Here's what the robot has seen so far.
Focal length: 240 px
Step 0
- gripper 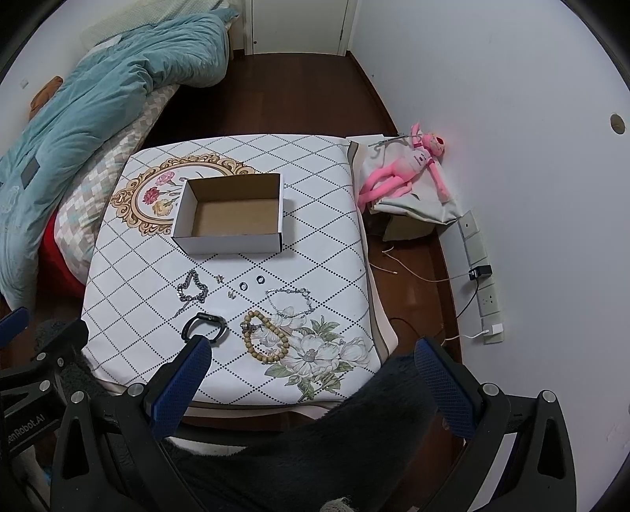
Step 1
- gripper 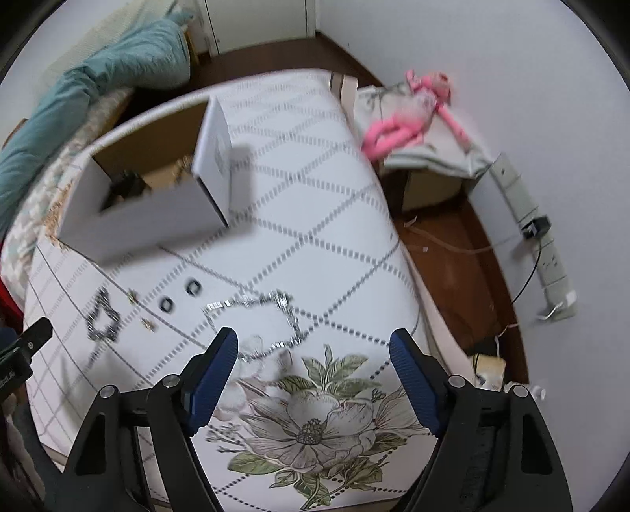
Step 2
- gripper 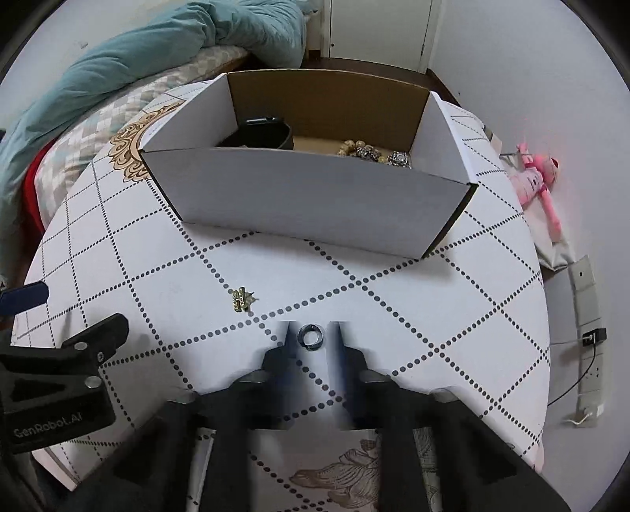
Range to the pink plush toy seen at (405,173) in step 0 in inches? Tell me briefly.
About 31.4 inches from the camera.
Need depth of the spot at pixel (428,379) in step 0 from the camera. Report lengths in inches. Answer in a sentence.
Its depth is about 3.6 inches.
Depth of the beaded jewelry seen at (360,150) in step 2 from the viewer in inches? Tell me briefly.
Somewhere near 7.1 inches.
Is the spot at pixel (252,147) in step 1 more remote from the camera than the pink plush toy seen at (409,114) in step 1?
no
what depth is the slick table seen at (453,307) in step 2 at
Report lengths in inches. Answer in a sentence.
I'd say 5.2 inches.
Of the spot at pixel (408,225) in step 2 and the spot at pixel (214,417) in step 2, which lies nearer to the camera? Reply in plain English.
The spot at pixel (214,417) in step 2, by the look of it.
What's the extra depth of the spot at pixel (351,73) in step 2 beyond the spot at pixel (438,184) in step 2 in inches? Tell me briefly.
Looks like 2.0 inches.
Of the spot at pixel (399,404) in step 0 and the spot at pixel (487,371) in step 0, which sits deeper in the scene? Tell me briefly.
The spot at pixel (487,371) in step 0, I'd say.
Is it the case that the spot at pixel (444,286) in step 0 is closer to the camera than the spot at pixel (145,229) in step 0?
no
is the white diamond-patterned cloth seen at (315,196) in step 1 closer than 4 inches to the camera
no
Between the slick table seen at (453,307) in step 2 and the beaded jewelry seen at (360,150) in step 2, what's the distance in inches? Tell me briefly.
Close to 5.5 inches.
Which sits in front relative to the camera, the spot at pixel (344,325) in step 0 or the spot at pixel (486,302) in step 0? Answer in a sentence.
The nearer one is the spot at pixel (344,325) in step 0.
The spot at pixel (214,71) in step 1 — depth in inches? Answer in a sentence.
I'd say 46.6 inches.
